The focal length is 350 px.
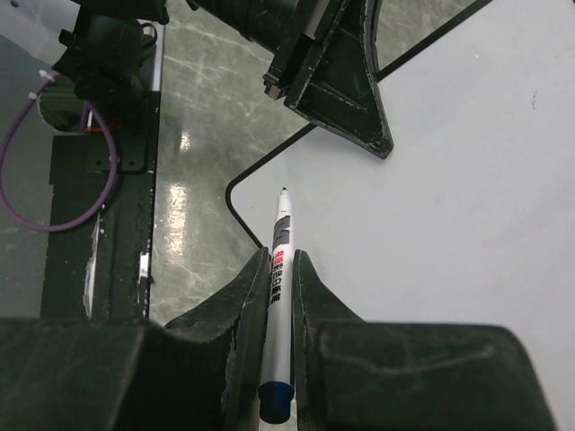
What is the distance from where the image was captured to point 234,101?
491 mm

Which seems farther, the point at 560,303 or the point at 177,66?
the point at 177,66

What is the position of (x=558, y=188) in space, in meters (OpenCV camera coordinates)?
(0.192, -0.019, 0.255)

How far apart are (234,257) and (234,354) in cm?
38.8

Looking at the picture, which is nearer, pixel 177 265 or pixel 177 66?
pixel 177 265

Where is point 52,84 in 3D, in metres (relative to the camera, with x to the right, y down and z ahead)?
(-0.318, -0.170, 0.460)

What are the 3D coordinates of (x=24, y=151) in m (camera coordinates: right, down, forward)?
(-0.339, -0.078, 0.439)

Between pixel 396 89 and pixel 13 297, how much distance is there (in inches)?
18.27

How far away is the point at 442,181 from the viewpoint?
278mm

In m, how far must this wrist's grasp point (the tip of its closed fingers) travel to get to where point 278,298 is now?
0.028

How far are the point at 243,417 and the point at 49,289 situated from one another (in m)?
0.431

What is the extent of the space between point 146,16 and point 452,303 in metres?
0.342

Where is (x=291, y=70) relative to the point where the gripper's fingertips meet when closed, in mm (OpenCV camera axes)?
(3, -118, 95)

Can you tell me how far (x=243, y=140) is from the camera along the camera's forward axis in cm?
48.0

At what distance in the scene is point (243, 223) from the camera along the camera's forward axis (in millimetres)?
352

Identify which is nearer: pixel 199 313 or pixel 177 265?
pixel 199 313

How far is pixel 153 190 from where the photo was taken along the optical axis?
45.1 centimetres

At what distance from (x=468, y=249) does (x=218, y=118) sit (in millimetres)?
351

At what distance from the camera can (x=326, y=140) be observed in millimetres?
294

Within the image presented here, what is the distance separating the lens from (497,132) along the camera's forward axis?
25.3 centimetres

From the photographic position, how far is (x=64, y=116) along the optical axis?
453 mm

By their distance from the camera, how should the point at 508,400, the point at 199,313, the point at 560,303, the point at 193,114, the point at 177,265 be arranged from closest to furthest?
1. the point at 508,400
2. the point at 199,313
3. the point at 560,303
4. the point at 177,265
5. the point at 193,114

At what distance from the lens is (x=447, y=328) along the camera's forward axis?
0.113 ft

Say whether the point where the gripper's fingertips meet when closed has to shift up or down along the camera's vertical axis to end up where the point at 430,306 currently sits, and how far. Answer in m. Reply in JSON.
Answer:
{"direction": "down", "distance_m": 0.067}

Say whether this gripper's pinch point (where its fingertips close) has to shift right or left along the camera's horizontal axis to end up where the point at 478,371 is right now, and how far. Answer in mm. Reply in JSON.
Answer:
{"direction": "right", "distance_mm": 22}

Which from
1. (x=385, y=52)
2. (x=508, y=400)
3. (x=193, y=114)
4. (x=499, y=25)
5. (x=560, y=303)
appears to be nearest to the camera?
(x=508, y=400)

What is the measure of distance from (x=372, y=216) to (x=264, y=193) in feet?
0.332
